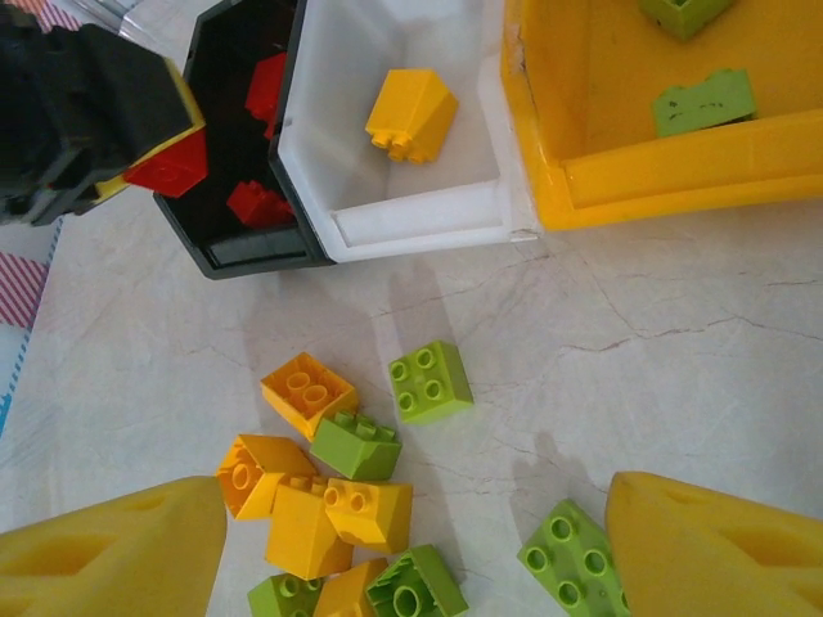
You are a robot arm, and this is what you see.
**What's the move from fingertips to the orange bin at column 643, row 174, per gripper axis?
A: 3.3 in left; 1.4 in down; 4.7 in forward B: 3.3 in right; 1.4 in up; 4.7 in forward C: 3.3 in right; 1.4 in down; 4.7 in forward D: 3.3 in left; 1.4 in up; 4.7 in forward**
B

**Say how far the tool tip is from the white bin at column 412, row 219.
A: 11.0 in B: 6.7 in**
B

